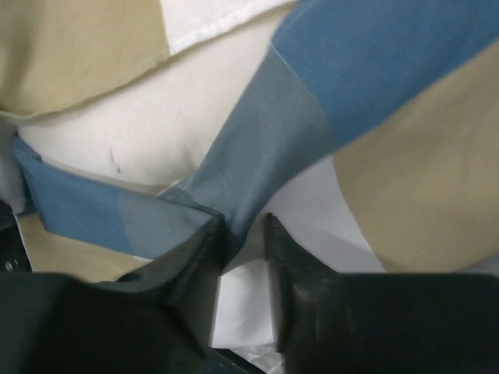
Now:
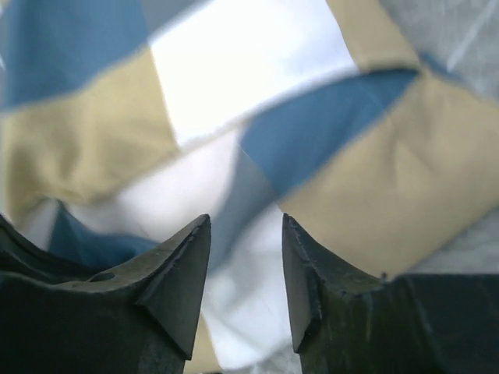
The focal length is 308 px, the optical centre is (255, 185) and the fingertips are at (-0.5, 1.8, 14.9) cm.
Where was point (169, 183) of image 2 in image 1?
[158, 102]
